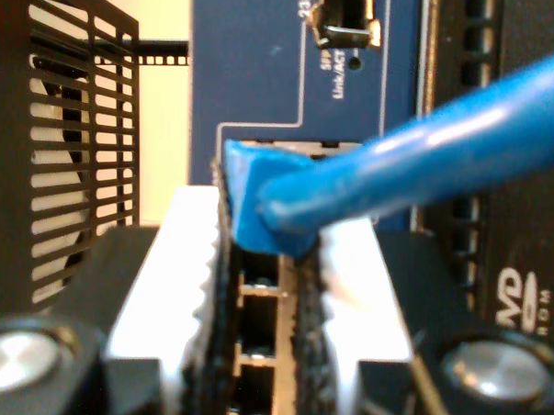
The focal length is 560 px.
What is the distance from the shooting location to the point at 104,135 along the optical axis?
0.472 metres

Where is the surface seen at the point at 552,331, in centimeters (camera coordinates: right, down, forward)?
(4.9, 2.2, 10.0)

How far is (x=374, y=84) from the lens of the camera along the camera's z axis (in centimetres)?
11.0

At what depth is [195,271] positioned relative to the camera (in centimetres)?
8.1

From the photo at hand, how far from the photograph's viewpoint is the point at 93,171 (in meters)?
0.449

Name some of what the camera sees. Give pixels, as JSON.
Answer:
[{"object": "bright-blue cable", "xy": [432, 159]}]

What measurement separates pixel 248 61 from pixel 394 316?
62 millimetres

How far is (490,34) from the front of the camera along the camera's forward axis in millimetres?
97

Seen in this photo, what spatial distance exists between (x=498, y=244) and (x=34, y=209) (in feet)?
1.066

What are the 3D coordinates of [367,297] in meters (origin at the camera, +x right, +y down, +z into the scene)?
(0.012, 0.012, 0.076)

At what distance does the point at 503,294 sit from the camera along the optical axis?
10.0 cm

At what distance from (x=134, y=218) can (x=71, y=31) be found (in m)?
0.197

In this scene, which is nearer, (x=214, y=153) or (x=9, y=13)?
(x=214, y=153)

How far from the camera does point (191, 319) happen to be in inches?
2.83

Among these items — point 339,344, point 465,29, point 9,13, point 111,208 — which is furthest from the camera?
point 111,208

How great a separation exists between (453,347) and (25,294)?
345 mm

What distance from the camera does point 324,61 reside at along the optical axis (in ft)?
0.363

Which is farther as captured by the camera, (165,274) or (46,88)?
(46,88)
